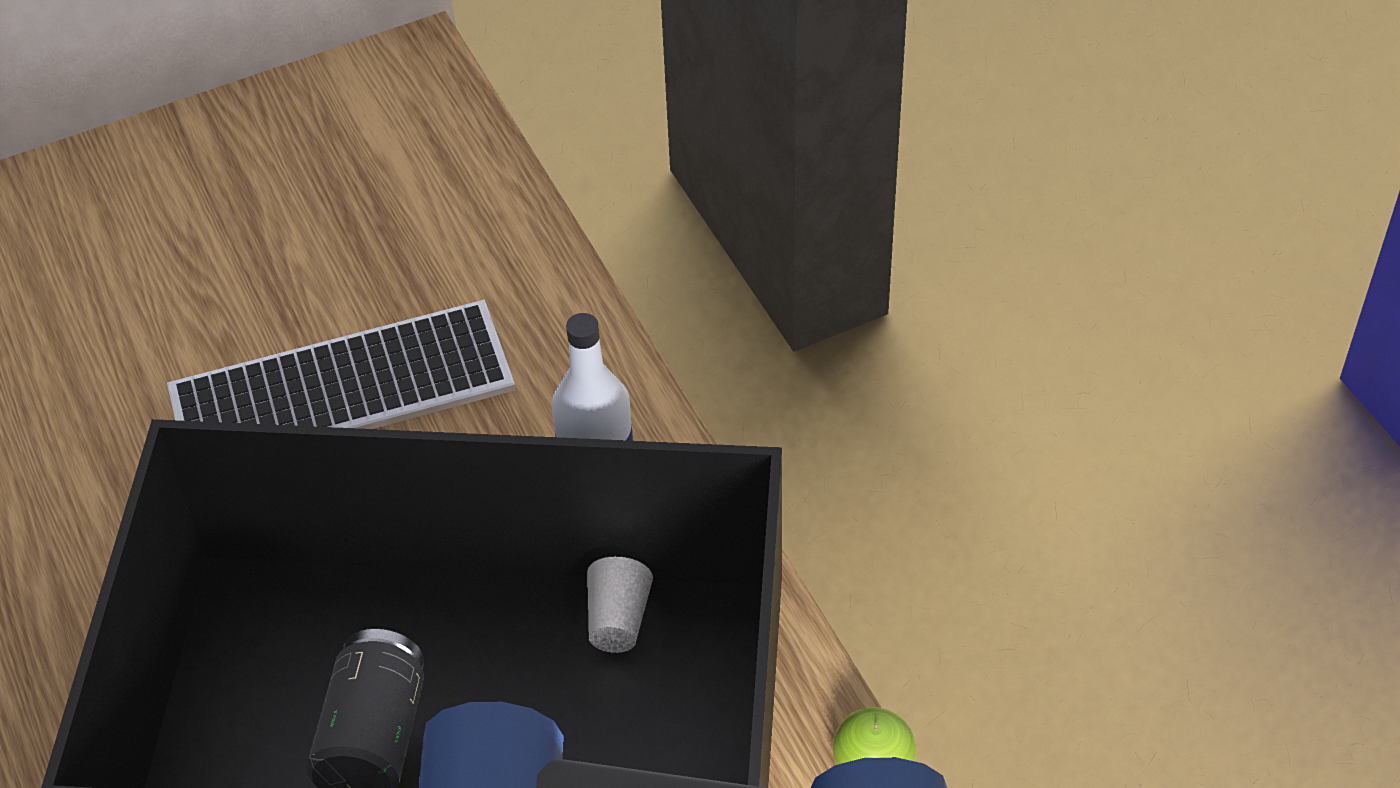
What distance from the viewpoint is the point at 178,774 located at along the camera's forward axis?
2060 millimetres

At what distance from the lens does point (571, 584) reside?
2.18 m

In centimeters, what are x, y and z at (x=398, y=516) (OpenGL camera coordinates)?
(-29.8, -12.1, -213.3)

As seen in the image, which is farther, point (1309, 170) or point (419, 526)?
point (1309, 170)

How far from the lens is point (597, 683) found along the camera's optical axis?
6.922 ft

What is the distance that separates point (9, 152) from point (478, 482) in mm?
886

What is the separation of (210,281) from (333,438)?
0.50m

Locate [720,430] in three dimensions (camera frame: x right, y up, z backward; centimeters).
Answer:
(3.1, -5.5, -328.1)

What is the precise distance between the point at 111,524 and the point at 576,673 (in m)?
0.53

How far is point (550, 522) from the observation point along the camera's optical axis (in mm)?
2120

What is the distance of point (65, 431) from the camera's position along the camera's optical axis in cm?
233.0

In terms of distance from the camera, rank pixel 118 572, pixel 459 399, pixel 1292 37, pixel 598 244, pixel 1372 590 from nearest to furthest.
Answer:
pixel 118 572
pixel 459 399
pixel 1372 590
pixel 598 244
pixel 1292 37

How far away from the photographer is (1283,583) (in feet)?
10.10

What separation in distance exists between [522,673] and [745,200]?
1346 millimetres

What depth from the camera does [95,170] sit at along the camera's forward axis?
2579 millimetres

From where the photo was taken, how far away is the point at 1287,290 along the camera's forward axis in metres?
3.43

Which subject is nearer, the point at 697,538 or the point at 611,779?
the point at 611,779
